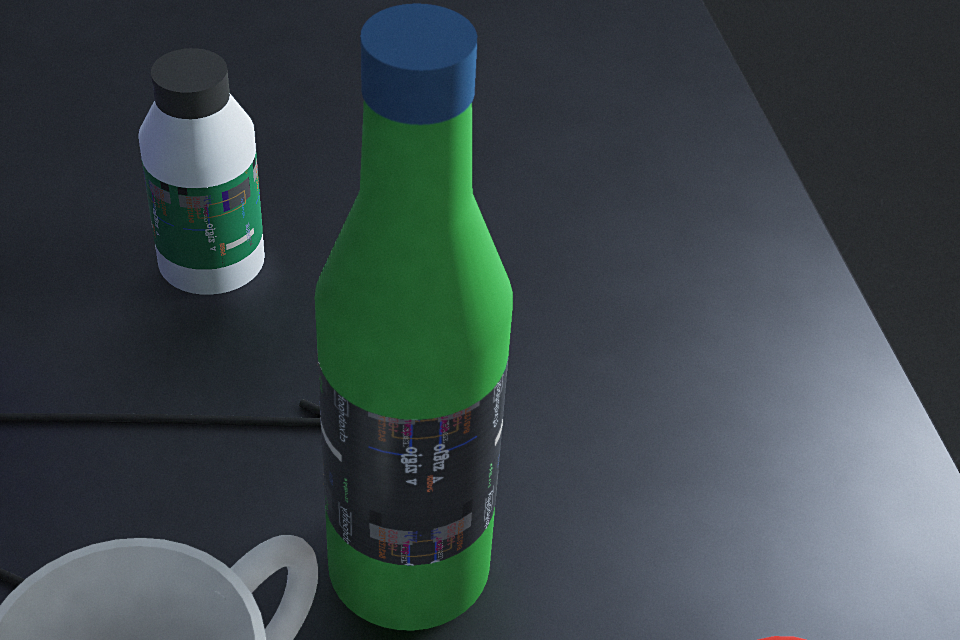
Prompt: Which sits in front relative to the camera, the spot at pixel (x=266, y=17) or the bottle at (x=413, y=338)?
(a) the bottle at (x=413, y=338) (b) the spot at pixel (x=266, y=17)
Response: a

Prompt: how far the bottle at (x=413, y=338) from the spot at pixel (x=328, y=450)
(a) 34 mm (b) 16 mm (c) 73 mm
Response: c

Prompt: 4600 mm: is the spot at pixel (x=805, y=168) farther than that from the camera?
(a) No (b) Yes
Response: a

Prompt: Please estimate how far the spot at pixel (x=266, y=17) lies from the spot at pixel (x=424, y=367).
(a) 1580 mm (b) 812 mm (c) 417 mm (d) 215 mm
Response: c

